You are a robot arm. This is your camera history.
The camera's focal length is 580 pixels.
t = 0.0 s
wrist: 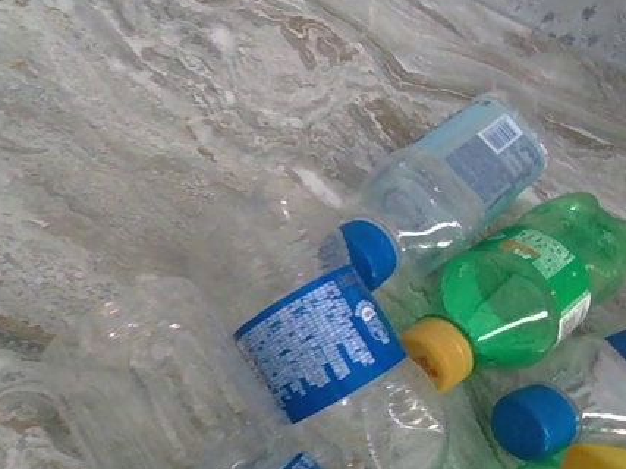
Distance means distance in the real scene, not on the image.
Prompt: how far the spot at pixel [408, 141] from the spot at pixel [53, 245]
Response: about 22.6 centimeters

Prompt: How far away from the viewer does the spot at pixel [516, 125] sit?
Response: about 32.4 centimeters

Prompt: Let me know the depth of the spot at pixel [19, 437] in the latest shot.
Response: about 19.2 centimeters

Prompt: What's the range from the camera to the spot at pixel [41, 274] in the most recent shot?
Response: about 22.5 centimeters

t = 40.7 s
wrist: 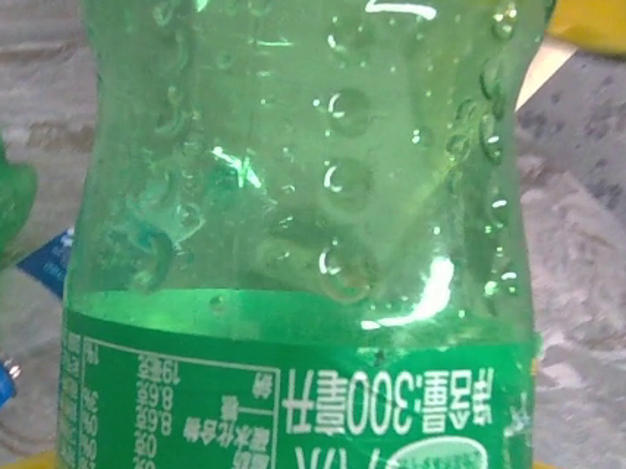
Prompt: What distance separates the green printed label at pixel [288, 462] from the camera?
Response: about 5.1 centimeters

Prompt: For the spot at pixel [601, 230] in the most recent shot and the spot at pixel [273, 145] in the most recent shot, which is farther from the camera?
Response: the spot at pixel [601, 230] in the most recent shot

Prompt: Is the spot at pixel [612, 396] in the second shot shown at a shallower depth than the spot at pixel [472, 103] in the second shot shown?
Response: no

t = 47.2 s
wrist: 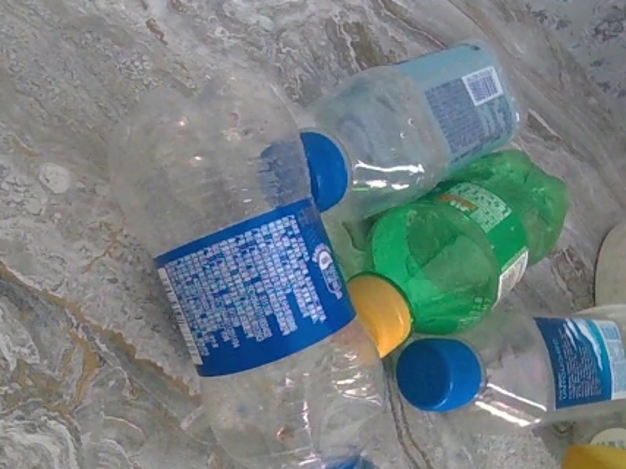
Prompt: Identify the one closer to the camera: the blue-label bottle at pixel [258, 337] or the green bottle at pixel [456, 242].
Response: the blue-label bottle

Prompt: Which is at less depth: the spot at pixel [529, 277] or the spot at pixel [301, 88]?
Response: the spot at pixel [301, 88]

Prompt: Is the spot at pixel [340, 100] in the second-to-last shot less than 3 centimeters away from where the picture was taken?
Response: no

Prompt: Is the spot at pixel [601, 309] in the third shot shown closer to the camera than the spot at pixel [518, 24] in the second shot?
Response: no

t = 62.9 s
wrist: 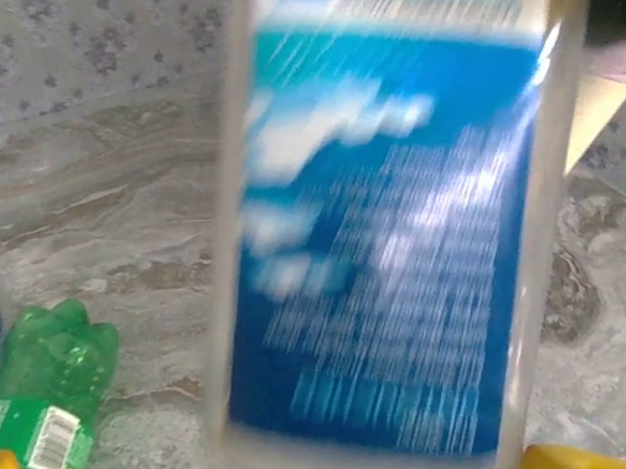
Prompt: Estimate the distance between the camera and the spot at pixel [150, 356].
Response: about 35.9 centimeters

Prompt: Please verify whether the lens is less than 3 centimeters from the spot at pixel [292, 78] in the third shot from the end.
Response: no

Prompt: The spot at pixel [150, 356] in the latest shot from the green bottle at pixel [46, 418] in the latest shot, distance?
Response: about 10.5 centimeters

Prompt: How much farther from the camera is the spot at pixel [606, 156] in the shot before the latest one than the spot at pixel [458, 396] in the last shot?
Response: 44.4 centimeters

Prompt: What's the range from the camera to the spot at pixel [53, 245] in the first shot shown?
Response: about 23.4 centimeters

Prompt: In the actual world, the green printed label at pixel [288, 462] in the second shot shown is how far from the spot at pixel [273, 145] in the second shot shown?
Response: about 3.1 centimeters

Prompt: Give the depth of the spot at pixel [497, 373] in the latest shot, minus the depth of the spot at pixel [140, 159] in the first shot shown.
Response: -19.2 centimeters

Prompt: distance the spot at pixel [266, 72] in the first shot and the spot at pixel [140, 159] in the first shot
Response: about 10.8 centimeters

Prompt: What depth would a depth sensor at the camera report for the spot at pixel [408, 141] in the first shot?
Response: about 37.1 centimeters

